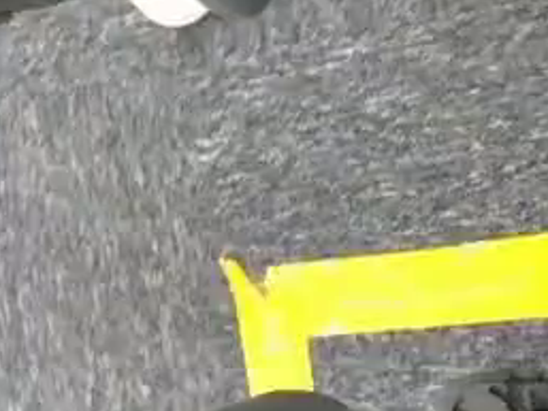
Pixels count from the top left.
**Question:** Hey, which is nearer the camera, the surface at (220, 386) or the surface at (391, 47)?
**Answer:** surface at (391, 47)

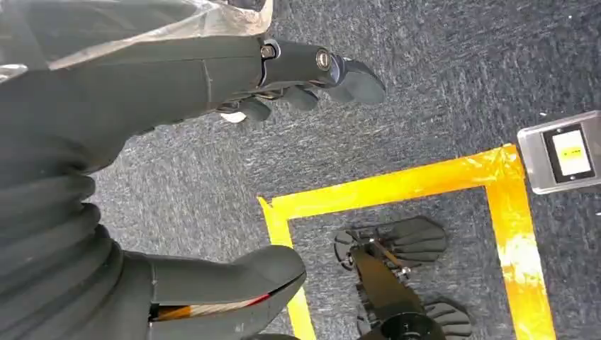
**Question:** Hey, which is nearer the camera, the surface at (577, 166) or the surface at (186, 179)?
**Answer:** surface at (577, 166)

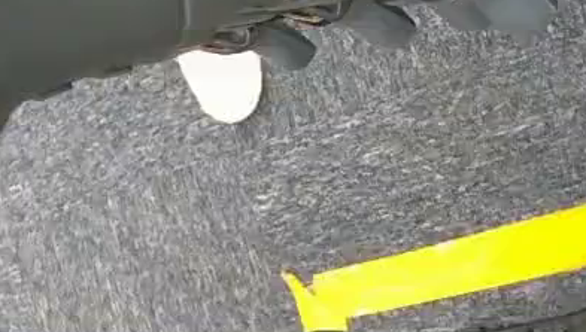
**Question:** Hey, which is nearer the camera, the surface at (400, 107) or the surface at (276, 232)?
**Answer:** surface at (400, 107)

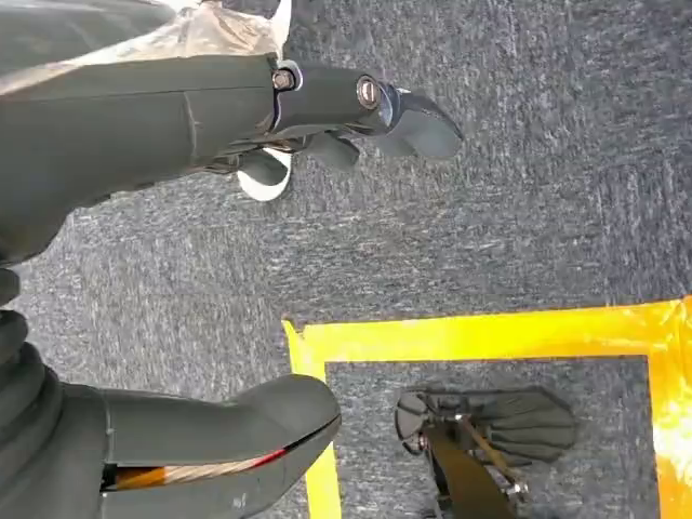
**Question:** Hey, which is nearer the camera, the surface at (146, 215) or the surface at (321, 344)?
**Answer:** surface at (321, 344)

